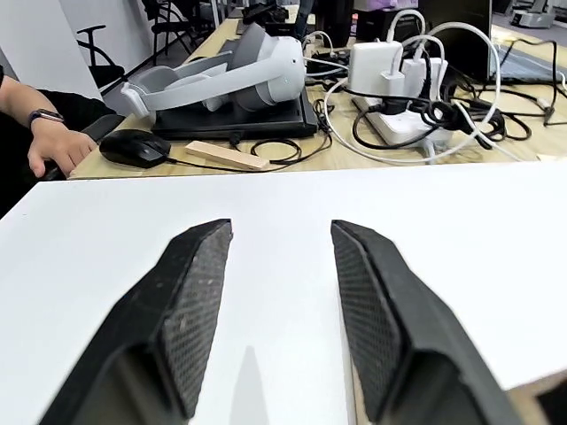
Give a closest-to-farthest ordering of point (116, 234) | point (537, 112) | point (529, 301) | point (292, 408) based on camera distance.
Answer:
point (292, 408)
point (529, 301)
point (116, 234)
point (537, 112)

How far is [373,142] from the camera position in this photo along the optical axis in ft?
1.346

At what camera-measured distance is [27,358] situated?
0.187 metres

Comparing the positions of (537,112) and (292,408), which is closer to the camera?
(292,408)

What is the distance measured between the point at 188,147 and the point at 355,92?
0.281 meters

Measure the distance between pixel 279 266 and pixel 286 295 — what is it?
1.19 inches

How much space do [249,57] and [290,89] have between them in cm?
7.1

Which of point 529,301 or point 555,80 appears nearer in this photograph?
point 529,301

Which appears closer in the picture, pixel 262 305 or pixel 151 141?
pixel 262 305

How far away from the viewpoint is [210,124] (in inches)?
16.60

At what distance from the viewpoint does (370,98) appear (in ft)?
1.430

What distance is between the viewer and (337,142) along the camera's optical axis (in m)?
0.419

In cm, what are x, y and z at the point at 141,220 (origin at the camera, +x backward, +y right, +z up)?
(-29.1, -15.2, -0.2)

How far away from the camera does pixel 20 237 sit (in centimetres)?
27.6

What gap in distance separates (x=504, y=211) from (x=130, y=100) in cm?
50.6

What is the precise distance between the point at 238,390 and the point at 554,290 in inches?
9.91

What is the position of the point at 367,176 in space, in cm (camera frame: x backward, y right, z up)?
(-33.8, 10.8, 5.4)

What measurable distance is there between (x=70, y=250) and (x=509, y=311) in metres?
0.384

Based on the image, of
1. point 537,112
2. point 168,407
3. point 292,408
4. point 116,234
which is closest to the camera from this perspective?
point 168,407

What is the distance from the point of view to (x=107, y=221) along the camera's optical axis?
29.1cm

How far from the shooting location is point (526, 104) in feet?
1.640

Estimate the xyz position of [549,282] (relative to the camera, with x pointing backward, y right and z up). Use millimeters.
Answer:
(-217, 219, -51)

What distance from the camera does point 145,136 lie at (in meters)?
0.388
